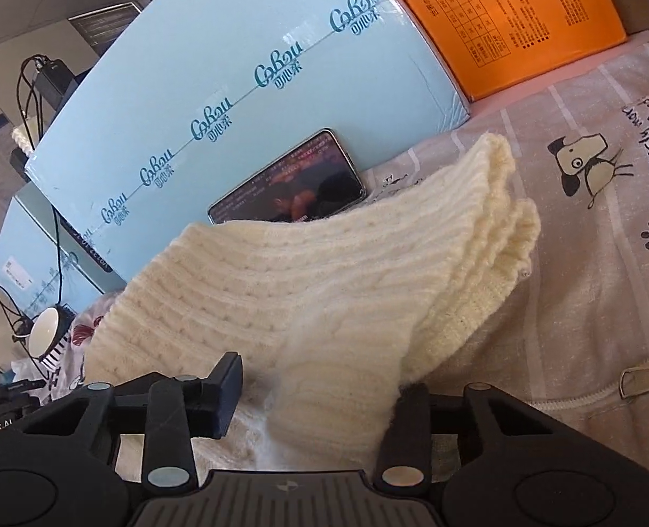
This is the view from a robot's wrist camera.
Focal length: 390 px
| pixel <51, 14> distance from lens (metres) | 2.28 |
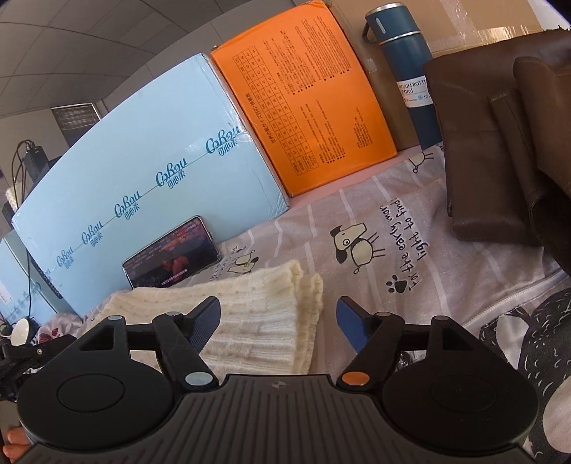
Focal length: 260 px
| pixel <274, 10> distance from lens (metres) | 2.82 |
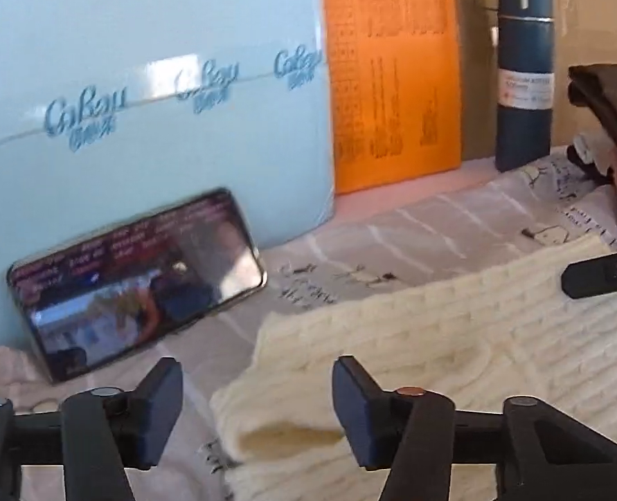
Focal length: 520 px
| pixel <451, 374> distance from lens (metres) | 0.20 |
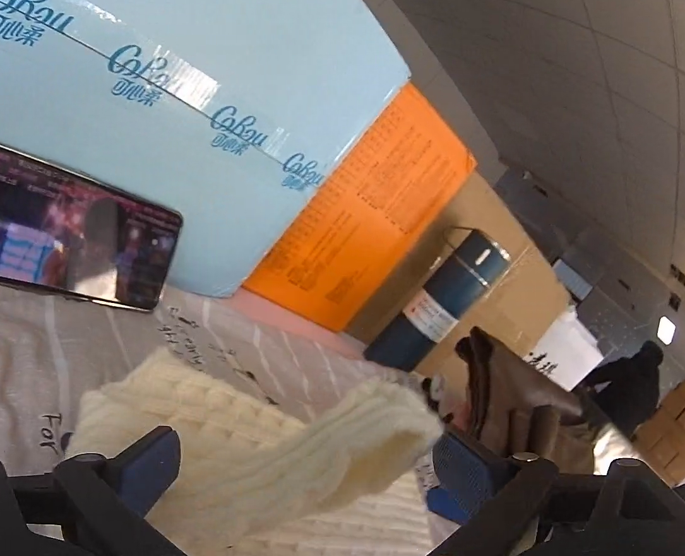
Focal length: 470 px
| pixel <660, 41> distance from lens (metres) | 1.90 |
